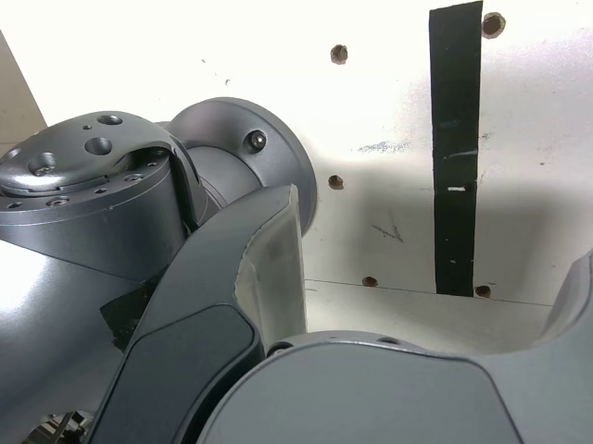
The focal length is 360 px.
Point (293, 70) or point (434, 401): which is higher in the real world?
point (434, 401)
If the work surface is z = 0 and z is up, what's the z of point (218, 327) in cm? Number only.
14.2
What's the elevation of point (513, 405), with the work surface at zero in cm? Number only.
14.3
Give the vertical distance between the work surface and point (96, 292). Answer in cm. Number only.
12.7
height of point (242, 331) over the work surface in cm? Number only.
14.2
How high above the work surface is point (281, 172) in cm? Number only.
1.6
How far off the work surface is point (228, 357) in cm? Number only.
14.7
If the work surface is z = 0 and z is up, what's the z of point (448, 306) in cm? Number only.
0.0
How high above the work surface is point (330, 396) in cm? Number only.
15.0
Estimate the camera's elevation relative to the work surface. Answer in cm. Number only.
18.1
